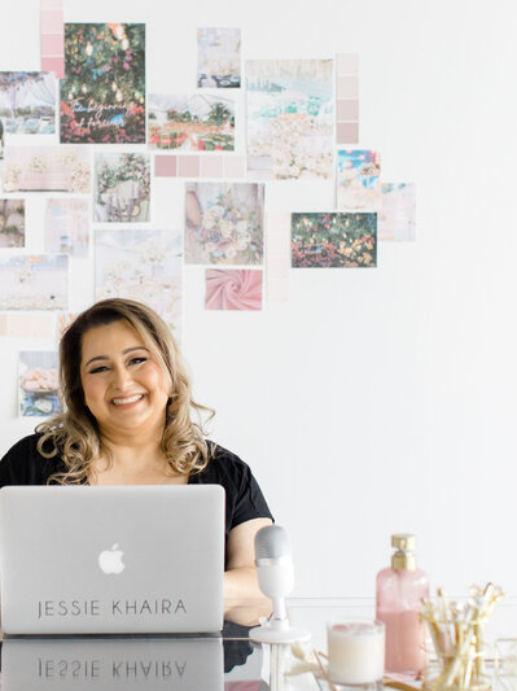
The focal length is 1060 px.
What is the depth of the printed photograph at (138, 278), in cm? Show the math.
Endpoints: (176, 230), (176, 339)
Real size ≈ 29.3 cm
Size in pixels = 339 - 230 = 109 px
Depth = focal length · real size / size in pixels = 1060 · 29.3 / 109 = 284.9 cm
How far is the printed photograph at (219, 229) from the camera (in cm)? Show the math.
Endpoints: (224, 182), (224, 266)
Real size ≈ 22.5 cm
Size in pixels = 266 - 182 = 84 px
Depth = focal length · real size / size in pixels = 1060 · 22.5 / 84 = 283.9 cm
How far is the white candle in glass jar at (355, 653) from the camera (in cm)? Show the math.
Endpoints: (355, 622), (355, 686)
Real size ≈ 8.2 cm
Size in pixels = 686 - 622 = 64 px
Depth = focal length · real size / size in pixels = 1060 · 8.2 / 64 = 135.8 cm
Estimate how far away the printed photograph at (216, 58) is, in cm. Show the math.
Endpoints: (218, 27), (218, 88)
Real size ≈ 16.2 cm
Size in pixels = 88 - 27 = 61 px
Depth = focal length · real size / size in pixels = 1060 · 16.2 / 61 = 281.5 cm
